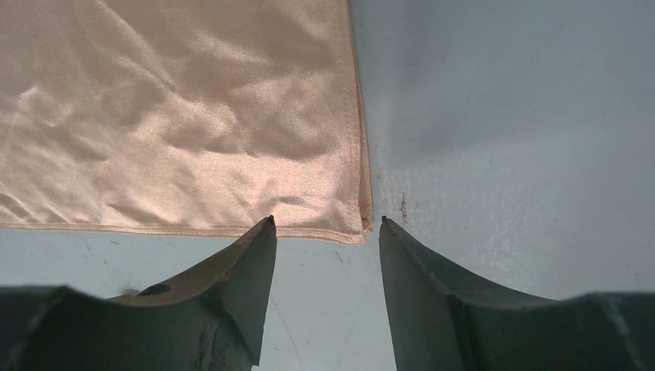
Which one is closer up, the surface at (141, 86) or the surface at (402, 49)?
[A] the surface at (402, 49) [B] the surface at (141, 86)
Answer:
A
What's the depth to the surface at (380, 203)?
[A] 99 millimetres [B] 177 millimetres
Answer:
B
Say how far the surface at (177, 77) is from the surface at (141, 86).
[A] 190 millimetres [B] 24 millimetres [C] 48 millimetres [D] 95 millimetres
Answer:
B
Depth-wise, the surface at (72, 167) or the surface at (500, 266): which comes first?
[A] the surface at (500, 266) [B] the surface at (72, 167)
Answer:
A
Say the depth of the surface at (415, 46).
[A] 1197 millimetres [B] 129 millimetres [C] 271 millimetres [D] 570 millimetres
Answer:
B
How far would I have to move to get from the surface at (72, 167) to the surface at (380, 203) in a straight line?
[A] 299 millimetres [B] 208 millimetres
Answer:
B
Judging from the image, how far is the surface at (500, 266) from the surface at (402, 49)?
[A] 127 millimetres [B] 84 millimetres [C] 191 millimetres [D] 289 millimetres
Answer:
A
